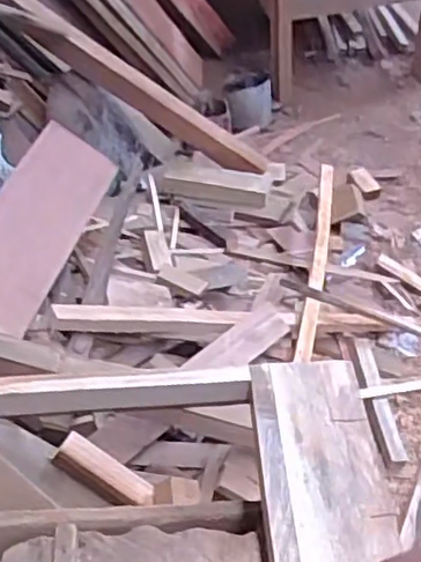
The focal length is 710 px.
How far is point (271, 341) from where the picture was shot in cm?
151.9

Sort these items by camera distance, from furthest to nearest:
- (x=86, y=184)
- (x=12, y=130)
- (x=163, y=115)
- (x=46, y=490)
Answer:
(x=163, y=115) → (x=12, y=130) → (x=86, y=184) → (x=46, y=490)

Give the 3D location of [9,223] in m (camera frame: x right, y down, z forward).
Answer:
(-0.409, -0.111, 1.498)

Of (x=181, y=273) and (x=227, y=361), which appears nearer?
(x=227, y=361)

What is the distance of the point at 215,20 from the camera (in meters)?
2.794

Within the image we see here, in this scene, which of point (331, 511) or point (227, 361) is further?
point (227, 361)

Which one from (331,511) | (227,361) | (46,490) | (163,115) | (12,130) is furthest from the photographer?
(163,115)

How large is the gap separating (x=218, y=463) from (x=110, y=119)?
3.740ft

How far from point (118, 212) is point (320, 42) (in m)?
1.114

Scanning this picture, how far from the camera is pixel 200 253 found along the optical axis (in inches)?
74.16

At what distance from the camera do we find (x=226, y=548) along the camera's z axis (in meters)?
0.710

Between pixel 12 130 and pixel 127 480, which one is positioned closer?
pixel 127 480

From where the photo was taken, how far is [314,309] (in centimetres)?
166.0

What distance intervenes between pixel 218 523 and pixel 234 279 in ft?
3.394

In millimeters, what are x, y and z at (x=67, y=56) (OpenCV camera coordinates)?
(-363, -564, 1939)

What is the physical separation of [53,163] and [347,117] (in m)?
1.533

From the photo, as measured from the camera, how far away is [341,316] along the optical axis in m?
1.722

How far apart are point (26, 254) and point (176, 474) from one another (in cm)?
55.9

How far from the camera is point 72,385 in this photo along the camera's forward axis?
2.707ft

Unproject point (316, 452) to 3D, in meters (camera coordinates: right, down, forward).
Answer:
(0.116, 0.188, 0.756)

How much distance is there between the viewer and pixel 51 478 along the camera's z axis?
110.4 centimetres

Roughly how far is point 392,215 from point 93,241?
1.007 metres

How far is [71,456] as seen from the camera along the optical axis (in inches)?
44.37
